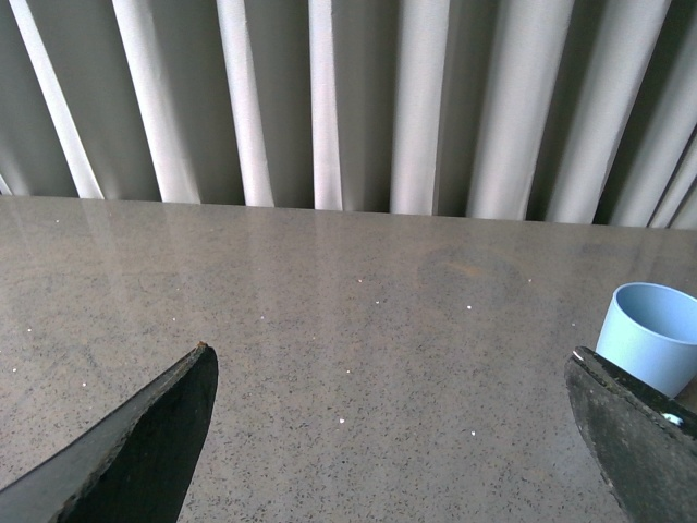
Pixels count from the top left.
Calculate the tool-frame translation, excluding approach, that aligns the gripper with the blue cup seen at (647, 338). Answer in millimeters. Move 220 millimeters right and 142 millimeters down.
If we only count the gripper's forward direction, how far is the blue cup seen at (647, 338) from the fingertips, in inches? 7.1 inches.
